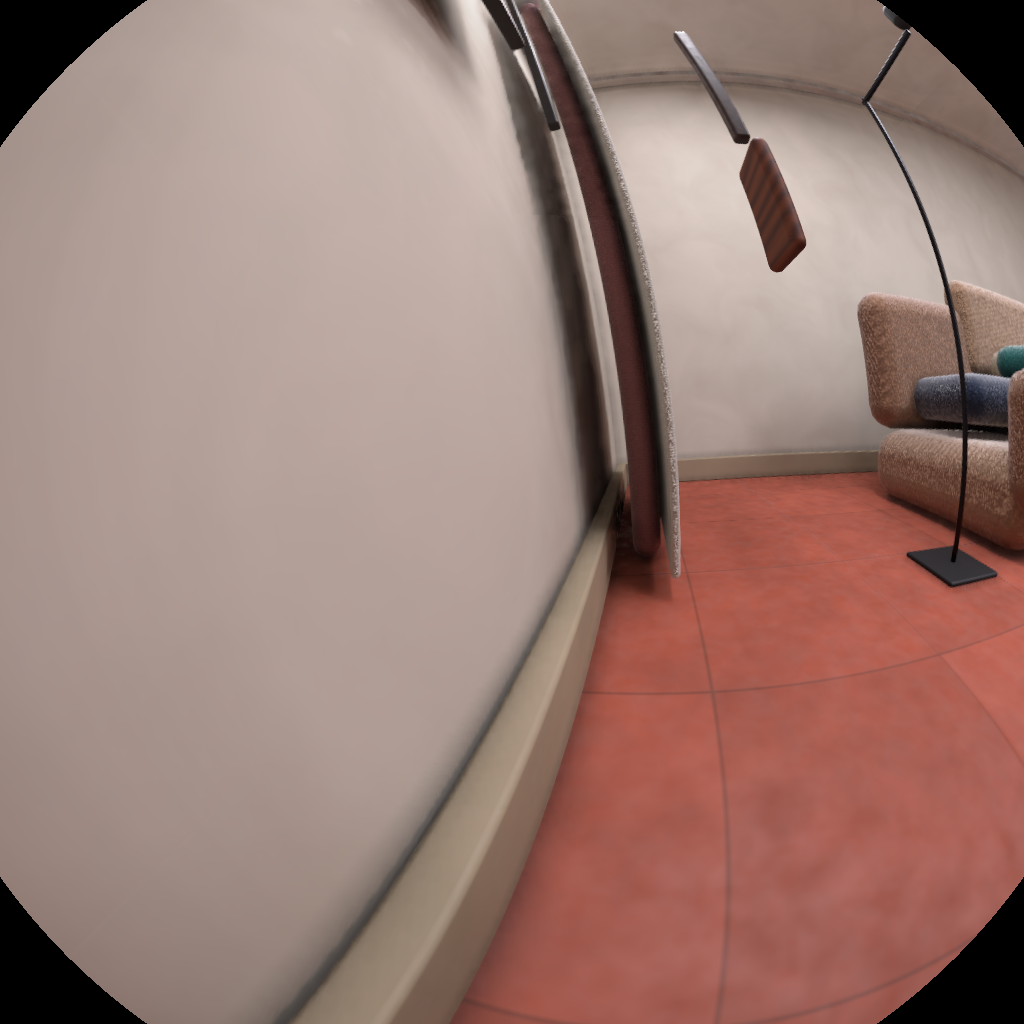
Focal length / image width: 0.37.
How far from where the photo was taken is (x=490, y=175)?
1.395ft

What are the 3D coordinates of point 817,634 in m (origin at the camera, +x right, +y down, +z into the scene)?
(0.544, 0.218, 0.496)

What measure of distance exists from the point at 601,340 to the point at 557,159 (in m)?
1.12

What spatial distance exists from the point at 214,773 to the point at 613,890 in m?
0.34

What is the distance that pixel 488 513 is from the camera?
370 mm

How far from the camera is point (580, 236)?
1.78m

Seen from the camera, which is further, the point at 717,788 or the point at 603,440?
the point at 603,440

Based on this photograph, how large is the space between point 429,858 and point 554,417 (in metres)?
0.65

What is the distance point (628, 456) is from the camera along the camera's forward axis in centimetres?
95.5

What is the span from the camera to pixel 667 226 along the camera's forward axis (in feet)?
5.50

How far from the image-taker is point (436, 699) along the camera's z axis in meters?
0.26

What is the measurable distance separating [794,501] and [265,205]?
1762 mm

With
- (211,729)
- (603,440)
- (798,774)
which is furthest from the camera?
(603,440)

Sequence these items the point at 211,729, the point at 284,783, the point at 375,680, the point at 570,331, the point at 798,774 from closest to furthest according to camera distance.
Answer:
the point at 211,729, the point at 284,783, the point at 375,680, the point at 798,774, the point at 570,331

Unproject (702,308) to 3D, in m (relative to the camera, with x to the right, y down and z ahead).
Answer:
(1.089, -1.164, 1.762)

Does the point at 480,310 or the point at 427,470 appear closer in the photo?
the point at 427,470

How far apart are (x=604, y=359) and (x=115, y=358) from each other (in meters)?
2.23

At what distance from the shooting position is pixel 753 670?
0.47 m

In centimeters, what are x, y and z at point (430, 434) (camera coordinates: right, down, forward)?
(-6.1, -5.8, 27.5)

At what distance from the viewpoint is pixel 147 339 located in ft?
0.27

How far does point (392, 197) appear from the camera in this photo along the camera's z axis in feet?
0.71

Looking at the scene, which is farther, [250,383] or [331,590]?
[331,590]

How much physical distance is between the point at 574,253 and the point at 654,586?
4.455ft
